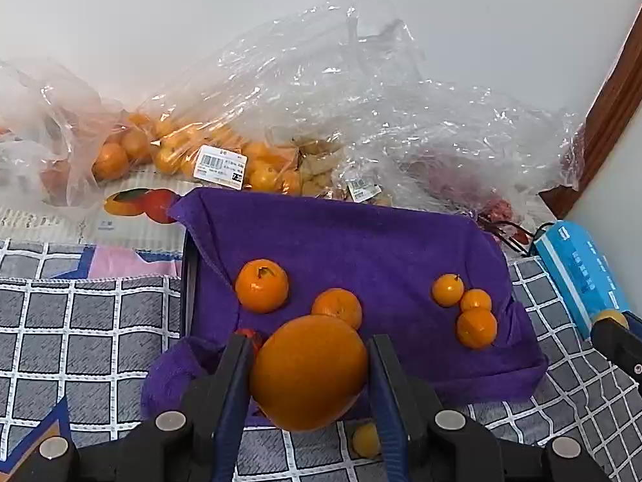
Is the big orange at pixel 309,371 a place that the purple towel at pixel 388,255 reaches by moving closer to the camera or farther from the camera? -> Closer.
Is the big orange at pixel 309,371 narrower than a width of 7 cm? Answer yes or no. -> Yes.
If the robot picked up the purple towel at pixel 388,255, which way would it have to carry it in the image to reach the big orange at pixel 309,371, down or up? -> Down.
